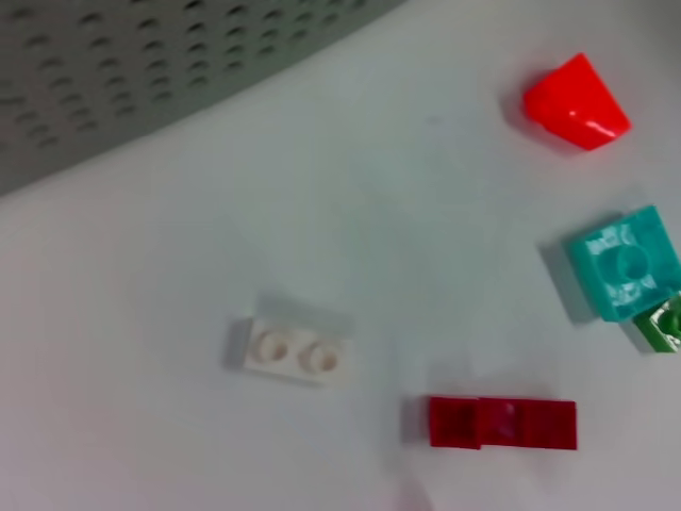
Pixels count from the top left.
* **distance between the dark red block at (500, 421) and the bin wall at (160, 64):** 15 cm.
* **measured distance the white block at (293, 351) to the surface at (152, 247):** 5 cm.
* **3D dist the surface at (659, 307) to the surface at (677, 49):** 10 cm.
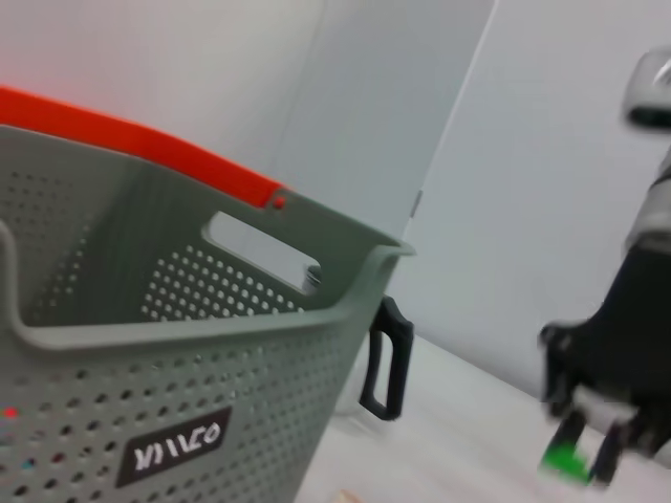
* **distance between the surface at (252, 159) and the surface at (161, 383):** 43 cm.
* **measured distance the surface at (430, 320) to the surface at (48, 433):** 82 cm.
* **3D dist the surface at (593, 133) to the surface at (349, 395):** 51 cm.
